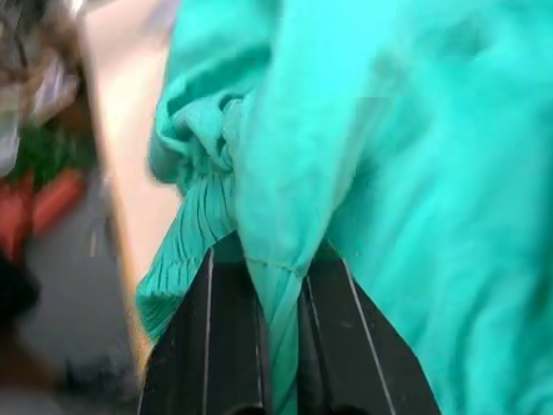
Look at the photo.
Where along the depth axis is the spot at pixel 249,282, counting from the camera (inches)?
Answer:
Roughly 3 in.
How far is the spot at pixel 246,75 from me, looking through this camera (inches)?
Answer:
Somewhere near 5 in.
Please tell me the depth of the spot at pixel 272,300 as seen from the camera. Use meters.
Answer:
The spot at pixel 272,300 sits about 0.07 m away.
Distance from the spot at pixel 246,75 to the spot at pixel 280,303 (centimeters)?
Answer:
~7 cm
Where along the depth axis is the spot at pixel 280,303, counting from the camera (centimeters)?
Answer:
Its depth is about 7 cm.
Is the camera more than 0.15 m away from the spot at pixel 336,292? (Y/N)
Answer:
N
